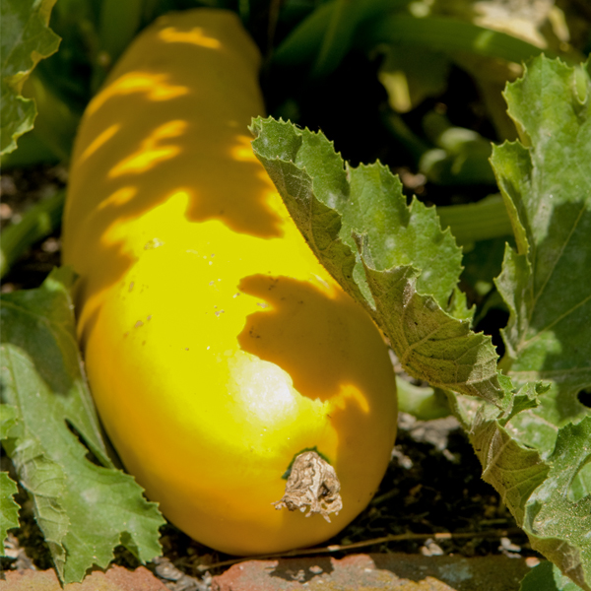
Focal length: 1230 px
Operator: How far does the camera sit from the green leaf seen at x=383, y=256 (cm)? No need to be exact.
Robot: 42 centimeters
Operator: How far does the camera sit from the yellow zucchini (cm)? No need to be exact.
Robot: 42 centimeters
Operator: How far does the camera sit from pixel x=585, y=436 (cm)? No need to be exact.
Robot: 39 centimeters
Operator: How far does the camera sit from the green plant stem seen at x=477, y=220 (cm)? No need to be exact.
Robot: 53 centimeters
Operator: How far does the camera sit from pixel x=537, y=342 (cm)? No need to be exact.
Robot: 44 centimeters
